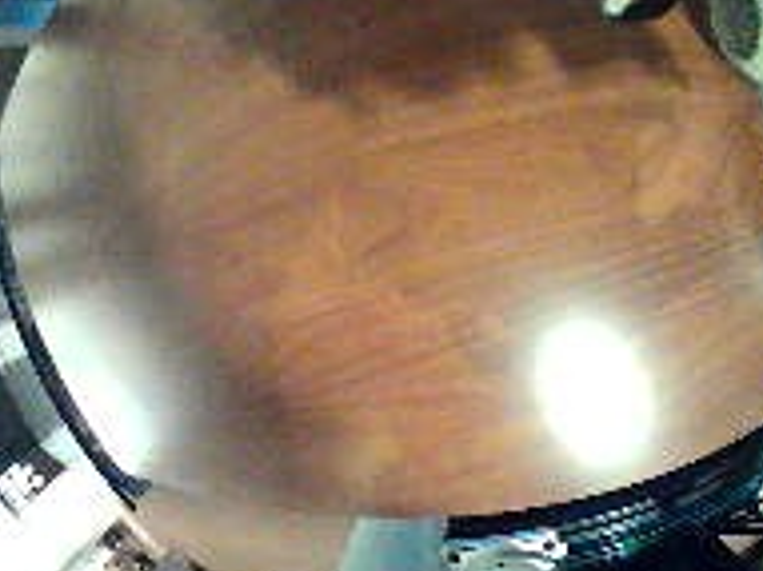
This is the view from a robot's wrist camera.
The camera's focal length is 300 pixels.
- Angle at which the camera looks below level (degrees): 68 deg
